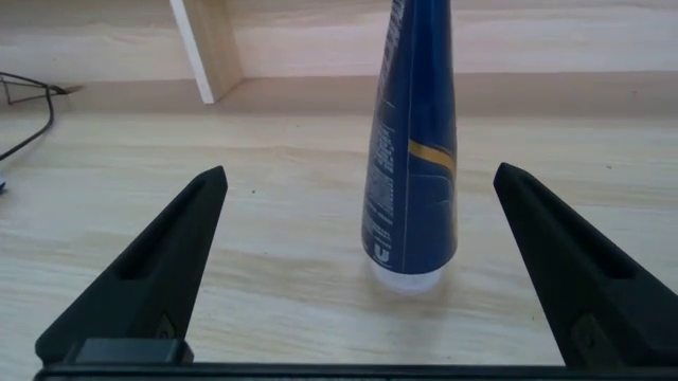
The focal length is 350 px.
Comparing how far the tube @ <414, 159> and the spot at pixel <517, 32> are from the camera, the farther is the spot at pixel <517, 32>.
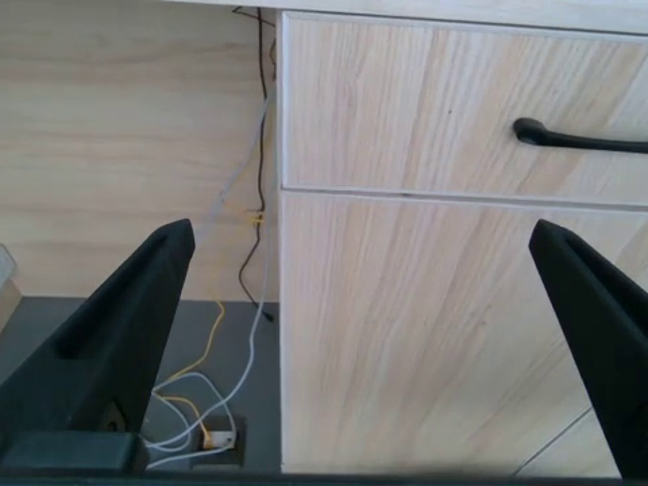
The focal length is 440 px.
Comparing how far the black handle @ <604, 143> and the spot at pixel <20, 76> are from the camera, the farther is the spot at pixel <20, 76>.
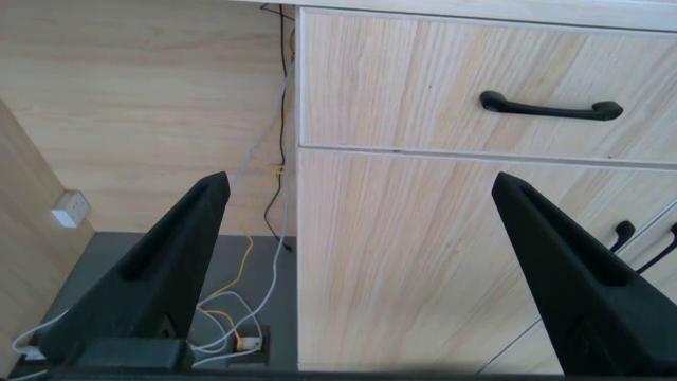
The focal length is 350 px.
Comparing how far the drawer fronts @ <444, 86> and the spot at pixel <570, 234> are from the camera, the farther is the drawer fronts @ <444, 86>.
